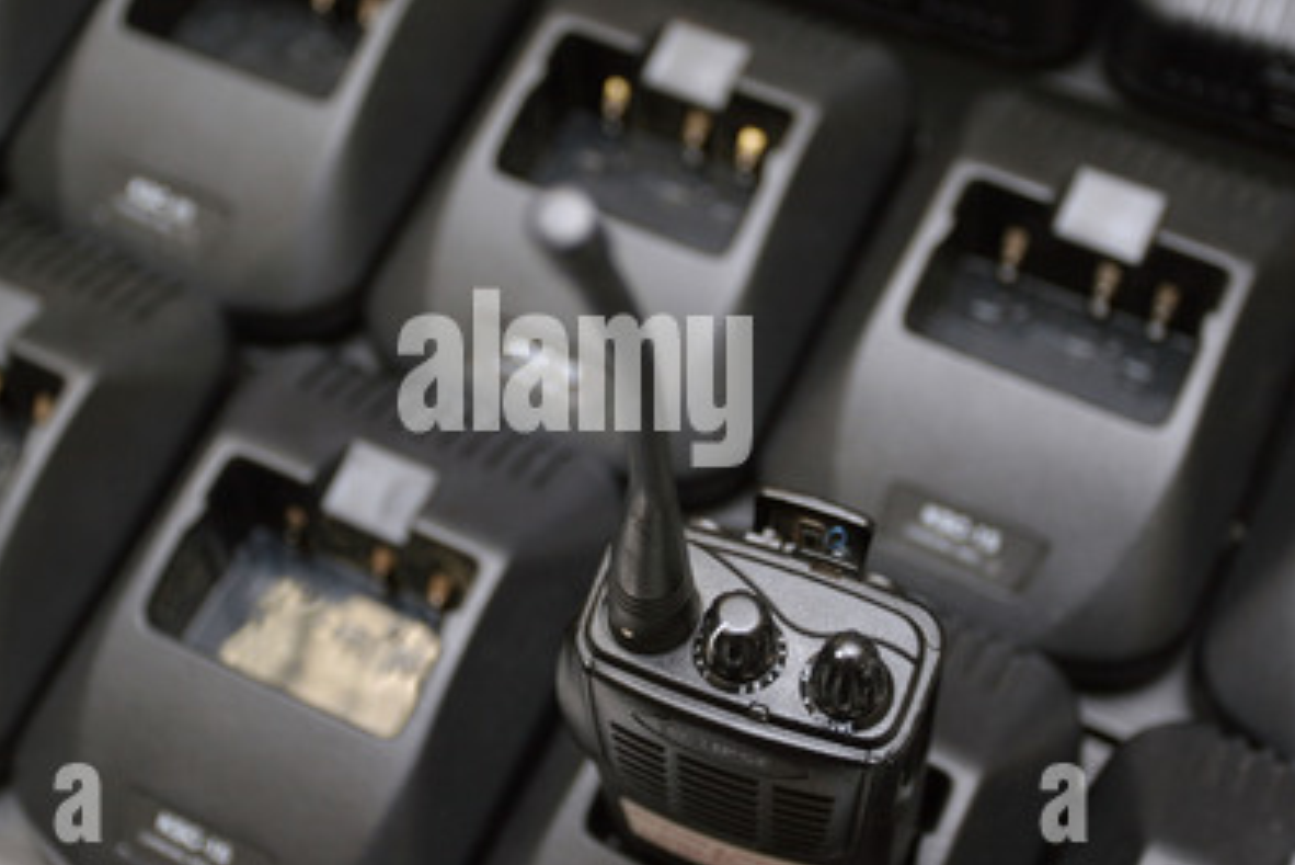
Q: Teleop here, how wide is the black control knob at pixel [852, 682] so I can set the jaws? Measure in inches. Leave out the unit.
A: 0.6
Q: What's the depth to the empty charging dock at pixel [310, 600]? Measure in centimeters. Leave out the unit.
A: 69.1
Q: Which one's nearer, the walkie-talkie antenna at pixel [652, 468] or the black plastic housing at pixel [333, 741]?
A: walkie-talkie antenna
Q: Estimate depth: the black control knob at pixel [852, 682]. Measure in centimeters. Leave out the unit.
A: 54.5
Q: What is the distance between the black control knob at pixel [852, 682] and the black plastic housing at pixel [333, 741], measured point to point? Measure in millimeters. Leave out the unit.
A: 146
